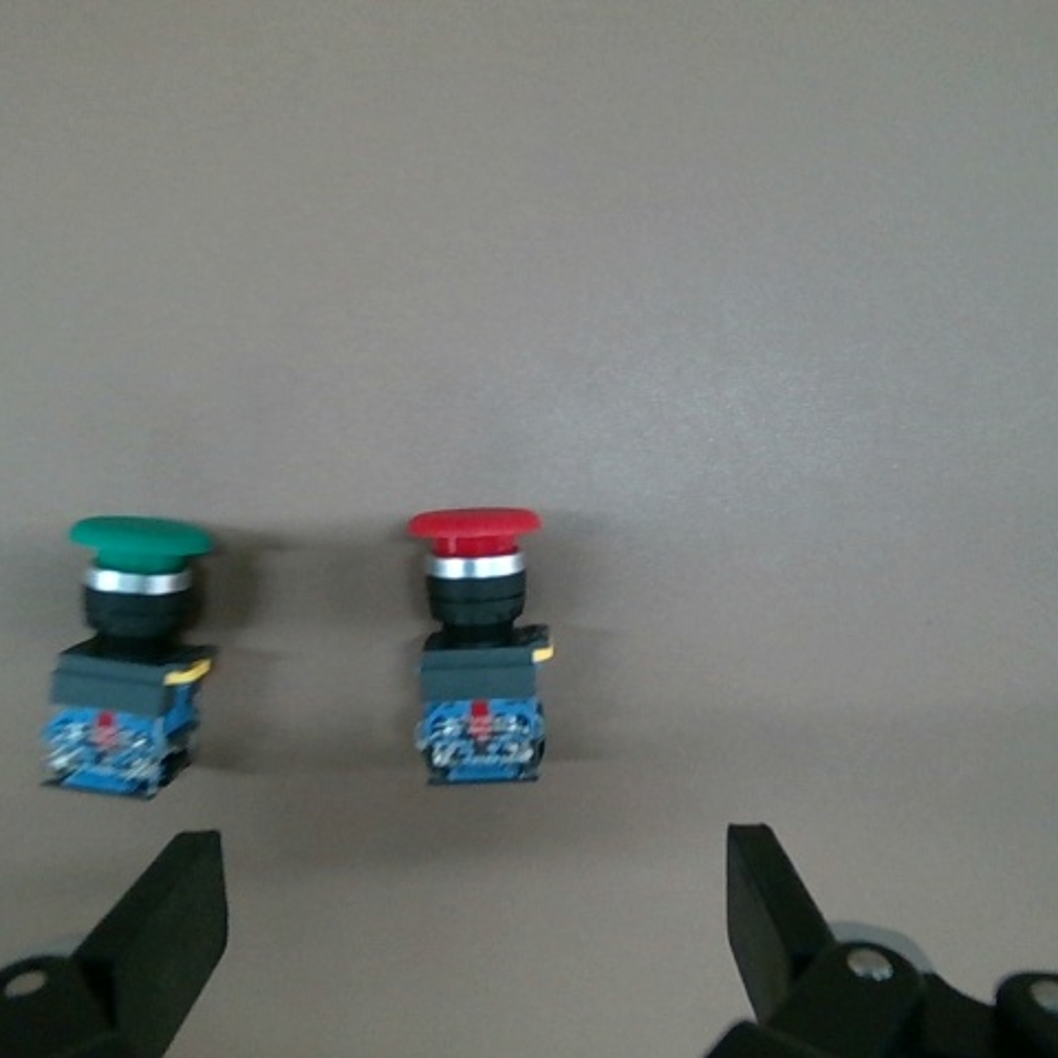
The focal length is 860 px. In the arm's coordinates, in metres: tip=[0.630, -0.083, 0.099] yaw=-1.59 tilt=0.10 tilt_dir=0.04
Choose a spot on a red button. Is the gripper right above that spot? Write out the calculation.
Red button: at (479, 649)
Where the gripper would land: (493, 732)
Error right in the image ≈ -0.004 m
Error up in the image ≈ 0.024 m
Image right, in the arm's axes = (cos(yaw), sin(yaw)) = (cos(-1.59), sin(-1.59)) = (-0.019, -1.000)
Image up, in the arm's axes = (-sin(yaw), cos(yaw)) = (1.000, -0.019)
Move = error right × image right + error up × image up = -0.004 × (-0.019, -1.000) + 0.024 × (1.000, -0.019) = (0.024, 0.004) m
Target = tip + move = (0.630, -0.083) + (0.024, 0.004) = (0.654, -0.079) m
Distance to move = √(0.024² + 0.004²) = 0.024 m
Lined up (within 0.02 m)? 0.024 ≥ 0.02, so no
